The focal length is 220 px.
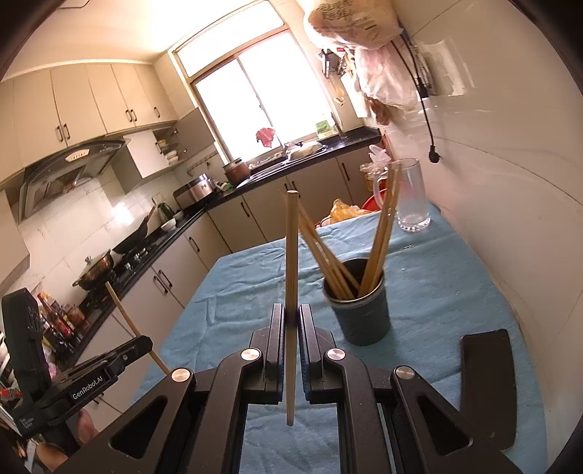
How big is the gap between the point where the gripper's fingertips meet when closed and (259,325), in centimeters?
31.0

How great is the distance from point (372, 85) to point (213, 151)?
6.097ft

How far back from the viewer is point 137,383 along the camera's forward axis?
791 millimetres

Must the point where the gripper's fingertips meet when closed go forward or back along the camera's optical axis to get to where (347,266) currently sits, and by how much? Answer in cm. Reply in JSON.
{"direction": "forward", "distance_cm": 17.3}

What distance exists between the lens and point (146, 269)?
1089mm

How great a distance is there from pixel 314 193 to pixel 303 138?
0.708 metres

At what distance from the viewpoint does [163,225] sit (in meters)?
1.540

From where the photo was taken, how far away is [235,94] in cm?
173.5

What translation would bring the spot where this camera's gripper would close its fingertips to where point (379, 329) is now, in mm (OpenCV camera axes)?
(124, 68, 141)

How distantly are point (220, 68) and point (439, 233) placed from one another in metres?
2.354

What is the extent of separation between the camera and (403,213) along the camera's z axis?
0.449m

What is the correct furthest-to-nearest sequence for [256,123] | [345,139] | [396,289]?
1. [256,123]
2. [345,139]
3. [396,289]

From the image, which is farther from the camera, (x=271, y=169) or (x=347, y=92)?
(x=271, y=169)

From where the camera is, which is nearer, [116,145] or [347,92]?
[116,145]

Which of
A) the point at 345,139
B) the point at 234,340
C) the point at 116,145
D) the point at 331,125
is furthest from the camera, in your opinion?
the point at 331,125

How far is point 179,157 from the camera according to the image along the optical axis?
2034 mm

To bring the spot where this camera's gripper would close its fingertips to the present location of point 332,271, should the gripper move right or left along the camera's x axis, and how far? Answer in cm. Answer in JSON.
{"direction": "right", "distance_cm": 5.8}

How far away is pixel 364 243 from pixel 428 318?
0.834 ft

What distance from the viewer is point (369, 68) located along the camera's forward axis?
46.8 cm

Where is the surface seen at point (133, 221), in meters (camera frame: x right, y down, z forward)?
(-1.327, -0.267, 1.591)

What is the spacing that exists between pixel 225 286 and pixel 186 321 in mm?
146

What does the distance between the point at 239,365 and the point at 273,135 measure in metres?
1.926

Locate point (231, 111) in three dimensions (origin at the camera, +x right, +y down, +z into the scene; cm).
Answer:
(-54.7, -138.4, 184.0)

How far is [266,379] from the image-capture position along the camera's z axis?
0.230 ft

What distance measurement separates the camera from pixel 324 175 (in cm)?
144.3

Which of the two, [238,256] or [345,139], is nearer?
[238,256]

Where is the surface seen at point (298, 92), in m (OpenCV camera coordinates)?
(0.107, -1.439, 1.643)
